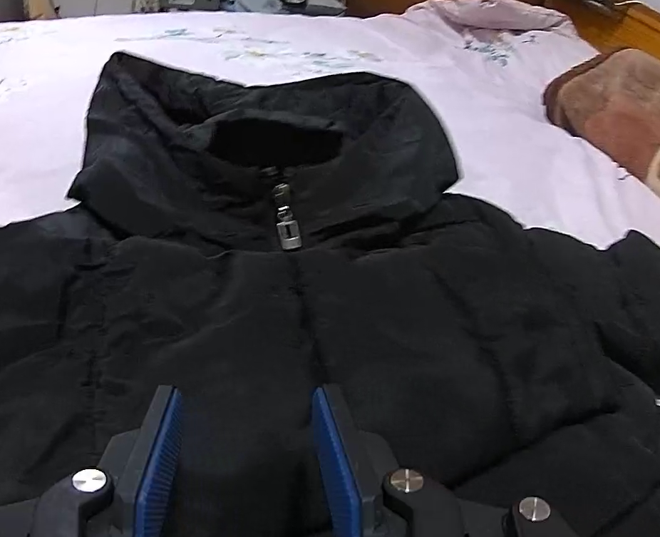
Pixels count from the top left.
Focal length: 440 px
Prompt: Compare the depth of pixel 19,413 and pixel 429,207. Which is farther? Answer in a sentence.
Response: Pixel 429,207 is the more distant one.

Prompt: Tell me which of pixel 413,336 and pixel 498,89 sits nearer to the lens. Answer in a sentence.
Response: The closer one is pixel 413,336.

Prompt: How much farther from the camera is pixel 576,444 than pixel 214,418? Tell me briefly.
Response: 1.8 inches farther.

Prompt: depth from camera for pixel 609,260
Tell me briefly.
Response: Roughly 13.4 inches from the viewpoint.

